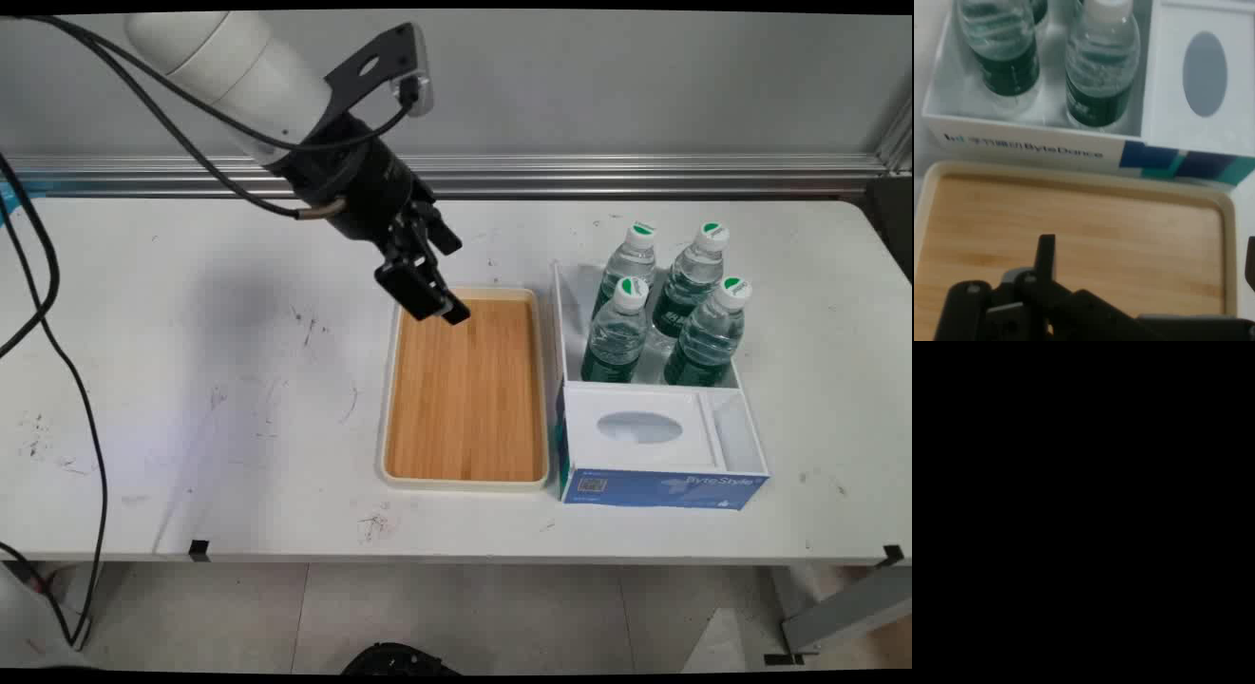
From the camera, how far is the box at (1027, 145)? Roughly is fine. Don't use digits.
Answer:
forty centimetres
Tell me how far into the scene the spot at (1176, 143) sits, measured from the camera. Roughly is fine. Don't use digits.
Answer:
thirty-seven centimetres
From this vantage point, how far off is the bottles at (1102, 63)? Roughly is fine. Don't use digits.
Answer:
thirty-three centimetres
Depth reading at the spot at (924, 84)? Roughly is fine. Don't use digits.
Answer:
forty-seven centimetres
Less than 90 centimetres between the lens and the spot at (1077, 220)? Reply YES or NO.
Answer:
YES
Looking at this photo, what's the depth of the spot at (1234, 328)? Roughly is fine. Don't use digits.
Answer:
eleven centimetres
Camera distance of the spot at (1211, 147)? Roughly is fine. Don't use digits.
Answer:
thirty-seven centimetres
